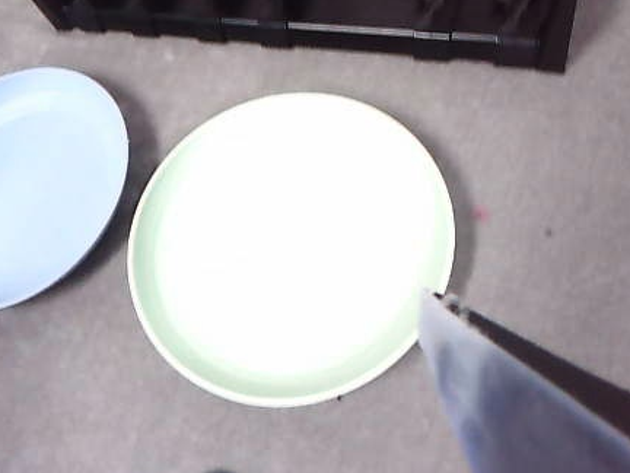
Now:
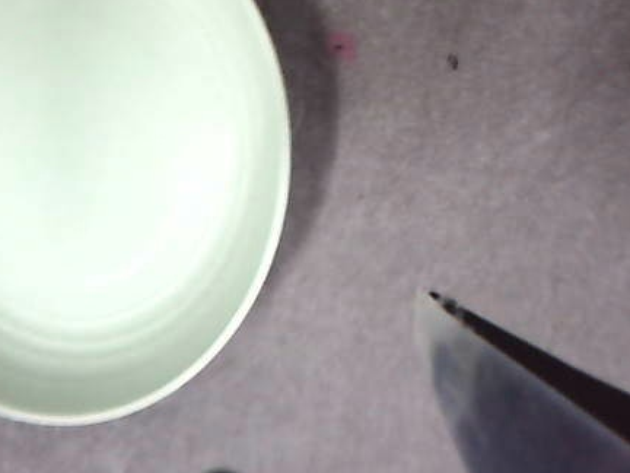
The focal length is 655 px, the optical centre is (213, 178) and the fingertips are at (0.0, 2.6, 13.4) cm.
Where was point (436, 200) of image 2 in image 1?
[535, 308]
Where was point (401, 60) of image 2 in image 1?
[517, 227]
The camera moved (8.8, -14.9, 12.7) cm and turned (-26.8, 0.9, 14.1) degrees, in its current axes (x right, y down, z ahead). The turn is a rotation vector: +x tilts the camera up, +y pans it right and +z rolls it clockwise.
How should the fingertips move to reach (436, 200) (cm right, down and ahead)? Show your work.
In image 1: (535, 308)
Lens distortion: small
With the camera's turn undone = (535, 308) rotated by (26.8, -0.9, -14.1) degrees = (521, -88)
Disparity in y = -88 - 200 = -288 px
Pixels from centre = -88 - 178 = -266 px
Depth = (focal length * move down - pixels from centre * move ahead) / disparity = (655 * (-14.9) - (-266) * 12.7) / (-288) = (-9759.5 - (-3378.2)) / (-288) = -6381.3 / (-288) = 22.2 cm
Right of the camera = (x - centre x) * depth / focal length = (436 - 213) * 22.2 / 655 = 7.6 cm
Down from the camera = (y - centre y) * depth / focal length = (200 - 178) * 22.2 / 655 = 0.7 cm
From the fingertips = (right, down, depth) - fingertips = (7.6, 0.7, 22.2) - (0.0, 2.6, 13.4) = (7.6, -1.9, 8.8) cm
Between the fingers? no
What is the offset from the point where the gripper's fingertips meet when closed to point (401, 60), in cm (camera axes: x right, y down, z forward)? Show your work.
In image 1: (517, 227)
Lens distortion: small
With the camera's turn undone = (517, 227) rotated by (26.8, -0.9, -14.1) degrees = (499, -176)
Disparity in y = -176 - 60 = -236 px
Pixels from centre = -176 - 178 = -354 px
Depth = (focal length * move down - pixels from centre * move ahead) / disparity = (655 * (-14.9) - (-354) * 12.7) / (-236) = (-9759.5 - (-4495.8)) / (-236) = -5263.7 / (-236) = 22.3 cm
Right of the camera = (x - centre x) * depth / focal length = (401 - 213) * 22.3 / 655 = 6.4 cm
Down from the camera = (y - centre y) * depth / focal length = (60 - 178) * 22.3 / 655 = -4.0 cm
From the fingertips = (right, down, depth) - fingertips = (6.4, -4.0, 22.3) - (0.0, 2.6, 13.4) = (6.4, -6.6, 8.9) cm
Between the fingers? no
